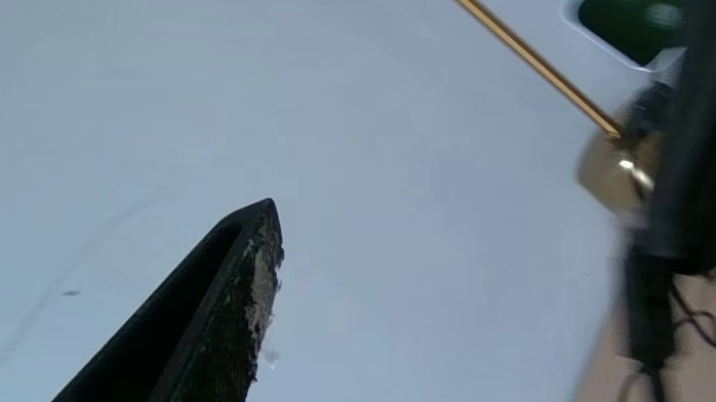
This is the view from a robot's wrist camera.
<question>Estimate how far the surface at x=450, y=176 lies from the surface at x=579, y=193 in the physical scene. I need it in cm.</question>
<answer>14.5</answer>
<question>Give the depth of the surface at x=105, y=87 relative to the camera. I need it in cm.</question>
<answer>55.6</answer>
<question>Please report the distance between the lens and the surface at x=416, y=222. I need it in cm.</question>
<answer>59.0</answer>
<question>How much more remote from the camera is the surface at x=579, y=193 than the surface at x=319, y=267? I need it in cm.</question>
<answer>11.3</answer>
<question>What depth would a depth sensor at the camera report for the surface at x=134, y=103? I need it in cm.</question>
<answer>55.7</answer>
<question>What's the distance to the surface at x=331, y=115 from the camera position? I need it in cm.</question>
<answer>60.5</answer>
